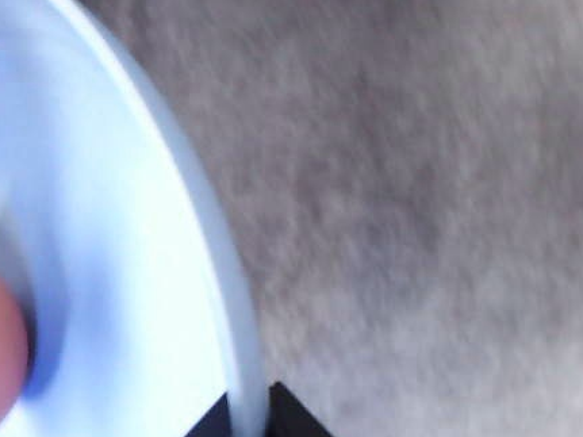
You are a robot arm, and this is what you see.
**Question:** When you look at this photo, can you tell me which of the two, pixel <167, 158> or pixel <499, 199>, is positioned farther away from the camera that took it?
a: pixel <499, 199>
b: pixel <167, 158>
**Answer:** a

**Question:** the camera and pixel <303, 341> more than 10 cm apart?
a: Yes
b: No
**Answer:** a

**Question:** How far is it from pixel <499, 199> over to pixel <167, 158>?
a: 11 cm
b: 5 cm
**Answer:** a

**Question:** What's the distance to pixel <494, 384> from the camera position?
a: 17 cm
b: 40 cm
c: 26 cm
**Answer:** a

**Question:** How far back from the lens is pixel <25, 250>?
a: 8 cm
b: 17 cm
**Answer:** b

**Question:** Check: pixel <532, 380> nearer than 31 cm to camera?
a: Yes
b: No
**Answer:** a

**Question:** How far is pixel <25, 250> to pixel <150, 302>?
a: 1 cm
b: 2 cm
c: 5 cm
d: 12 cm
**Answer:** c

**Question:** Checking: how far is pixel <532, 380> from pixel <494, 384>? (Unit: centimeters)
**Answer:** 1 cm.

